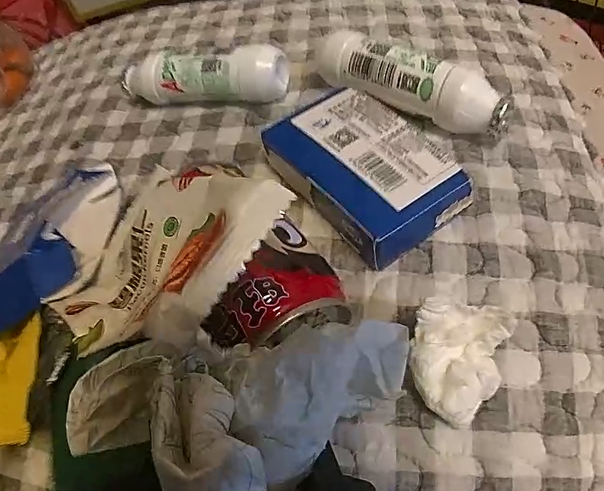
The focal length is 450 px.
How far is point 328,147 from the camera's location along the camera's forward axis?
0.205 m

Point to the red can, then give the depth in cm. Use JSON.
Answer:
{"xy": [276, 300], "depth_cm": 14.0}

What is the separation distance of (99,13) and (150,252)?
87.2cm

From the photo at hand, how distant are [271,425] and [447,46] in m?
0.289

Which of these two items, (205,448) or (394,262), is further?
(394,262)

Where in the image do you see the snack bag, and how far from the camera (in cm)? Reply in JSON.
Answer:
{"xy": [167, 249], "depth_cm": 14.7}

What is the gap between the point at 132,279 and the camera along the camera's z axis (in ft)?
0.513

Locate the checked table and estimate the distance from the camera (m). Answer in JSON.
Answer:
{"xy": [529, 285], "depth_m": 0.176}

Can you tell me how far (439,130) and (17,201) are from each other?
27.3 cm

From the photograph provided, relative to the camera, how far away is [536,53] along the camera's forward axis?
0.895ft

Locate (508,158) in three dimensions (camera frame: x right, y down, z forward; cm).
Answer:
(11.0, -5.0, 21.8)

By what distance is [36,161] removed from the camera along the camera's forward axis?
287 millimetres

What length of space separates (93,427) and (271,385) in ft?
0.179

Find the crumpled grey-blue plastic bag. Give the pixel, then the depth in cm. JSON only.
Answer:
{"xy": [240, 401], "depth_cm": 8.9}

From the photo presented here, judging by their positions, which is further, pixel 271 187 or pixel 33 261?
pixel 33 261

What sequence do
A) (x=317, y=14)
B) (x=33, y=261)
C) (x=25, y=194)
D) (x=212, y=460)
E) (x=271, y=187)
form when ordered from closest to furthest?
(x=212, y=460) → (x=271, y=187) → (x=33, y=261) → (x=25, y=194) → (x=317, y=14)

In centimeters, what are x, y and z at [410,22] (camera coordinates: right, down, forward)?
(8.7, -17.4, 30.8)

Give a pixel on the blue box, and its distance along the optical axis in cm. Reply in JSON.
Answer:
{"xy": [370, 184], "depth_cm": 18.9}

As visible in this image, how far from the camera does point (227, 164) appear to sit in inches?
9.74

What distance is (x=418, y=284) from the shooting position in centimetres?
18.5

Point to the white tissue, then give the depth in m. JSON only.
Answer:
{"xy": [457, 365], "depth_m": 0.145}

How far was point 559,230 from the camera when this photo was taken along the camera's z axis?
0.622 feet

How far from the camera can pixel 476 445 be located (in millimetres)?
143
